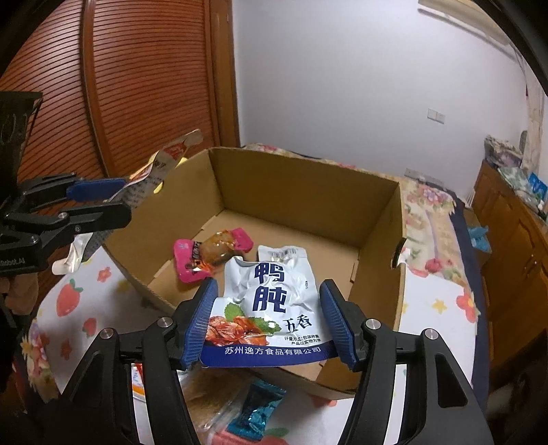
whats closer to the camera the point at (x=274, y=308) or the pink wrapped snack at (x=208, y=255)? The point at (x=274, y=308)
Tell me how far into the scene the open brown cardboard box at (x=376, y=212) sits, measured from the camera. 25.8cm
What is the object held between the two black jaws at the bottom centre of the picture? It is a white and blue packet with food pictured on it.
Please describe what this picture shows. A black gripper holds a white and blue packet in front of an open cardboard box on a table with a patterned cloth, while another gripper at the left holds a shiny packet.
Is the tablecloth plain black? No, it is white with a colourful pattern.
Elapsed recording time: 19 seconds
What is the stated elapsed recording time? 19 seconds
